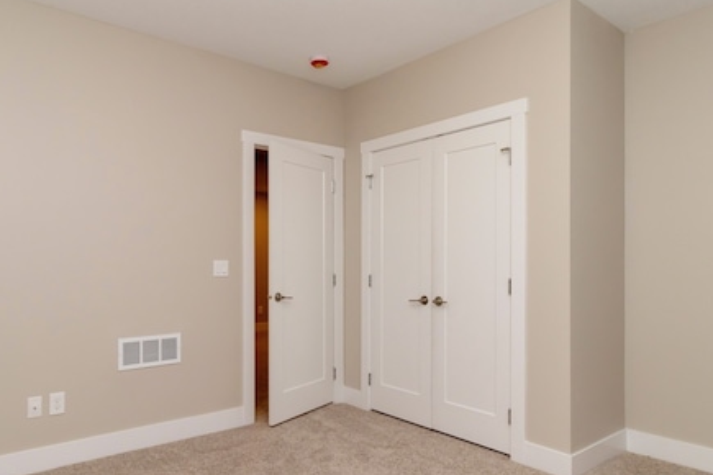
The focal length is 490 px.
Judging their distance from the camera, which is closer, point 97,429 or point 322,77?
point 97,429

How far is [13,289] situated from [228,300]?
135cm

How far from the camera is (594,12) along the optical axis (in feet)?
10.3

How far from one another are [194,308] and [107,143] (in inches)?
48.2

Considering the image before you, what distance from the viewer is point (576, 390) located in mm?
2868

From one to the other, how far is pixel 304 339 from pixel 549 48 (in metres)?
2.61

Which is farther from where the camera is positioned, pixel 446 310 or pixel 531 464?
pixel 446 310

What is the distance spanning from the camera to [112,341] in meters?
2.96

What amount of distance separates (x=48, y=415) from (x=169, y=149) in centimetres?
183

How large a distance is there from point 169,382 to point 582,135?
3.04 m

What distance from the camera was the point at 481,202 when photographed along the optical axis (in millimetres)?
3321

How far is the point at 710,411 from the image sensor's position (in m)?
2.98

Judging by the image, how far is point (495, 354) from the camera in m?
3.19

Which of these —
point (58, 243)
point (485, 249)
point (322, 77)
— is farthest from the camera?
point (322, 77)

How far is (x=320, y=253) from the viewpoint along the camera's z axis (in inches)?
160

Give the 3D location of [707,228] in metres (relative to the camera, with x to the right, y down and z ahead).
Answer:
(2.05, -0.04, 3.04)

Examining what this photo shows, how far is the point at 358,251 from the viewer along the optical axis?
13.6ft

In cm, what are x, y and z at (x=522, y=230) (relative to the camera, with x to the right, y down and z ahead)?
(100, -4, 308)

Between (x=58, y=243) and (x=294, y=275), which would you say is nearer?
(x=58, y=243)

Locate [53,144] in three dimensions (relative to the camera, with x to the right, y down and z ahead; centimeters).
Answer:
(-180, -55, 281)

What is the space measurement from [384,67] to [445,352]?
7.24 feet

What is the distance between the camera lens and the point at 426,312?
3.61 metres

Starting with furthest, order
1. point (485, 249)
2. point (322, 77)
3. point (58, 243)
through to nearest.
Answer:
point (322, 77) → point (485, 249) → point (58, 243)
